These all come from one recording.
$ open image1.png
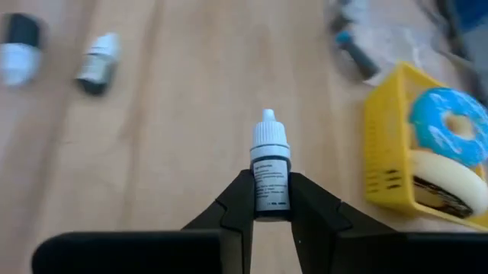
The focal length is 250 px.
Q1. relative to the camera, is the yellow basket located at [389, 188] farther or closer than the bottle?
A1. Farther

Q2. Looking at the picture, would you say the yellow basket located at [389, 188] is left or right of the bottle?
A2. Right

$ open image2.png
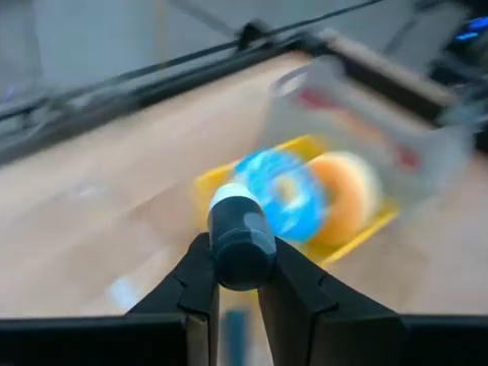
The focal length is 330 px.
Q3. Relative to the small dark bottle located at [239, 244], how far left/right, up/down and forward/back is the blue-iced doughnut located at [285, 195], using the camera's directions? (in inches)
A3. Right 2.1 in, up 0.3 in and forward 6.9 in

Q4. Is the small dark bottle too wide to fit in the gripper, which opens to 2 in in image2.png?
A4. No

